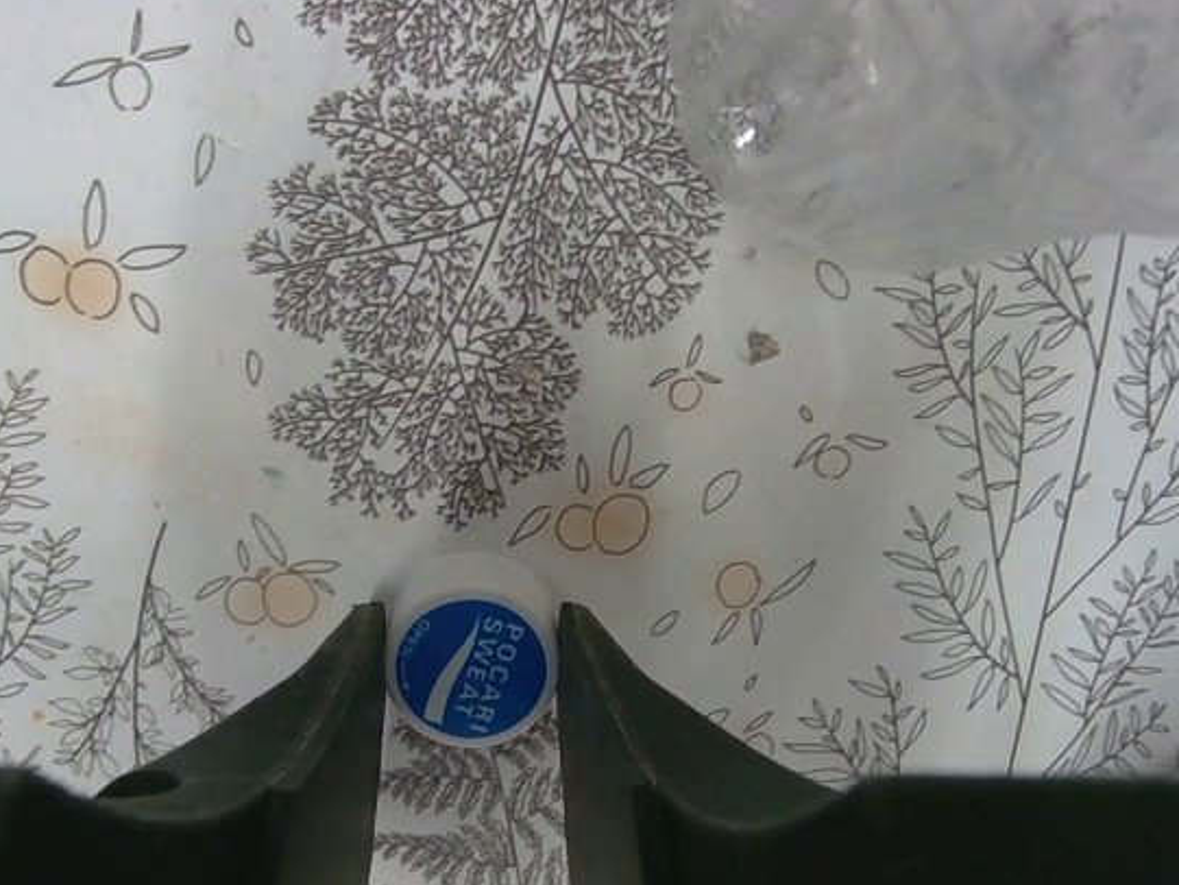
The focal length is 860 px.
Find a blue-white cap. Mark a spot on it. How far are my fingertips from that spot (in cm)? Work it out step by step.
Where the fingertips would meet: pixel (474, 625), depth ≈ 14.9 cm
Blue-white cap: pixel (473, 652), depth ≈ 13.4 cm
Ahead = object depth - fingertip depth = 13.4 - 14.9 = -1.5 cm
Right of the fingertips ≈ 0.0 cm
Down from the fingertips ≈ 0.2 cm
Straight-line distance = sqrt(ahead^2 + right^2 + down^2) = sqrt((-1.5)^2 + 0.0^2 + 0.2^2) = 1.5 cm
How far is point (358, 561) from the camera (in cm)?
15.1
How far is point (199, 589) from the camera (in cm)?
15.2
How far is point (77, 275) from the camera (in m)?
0.14
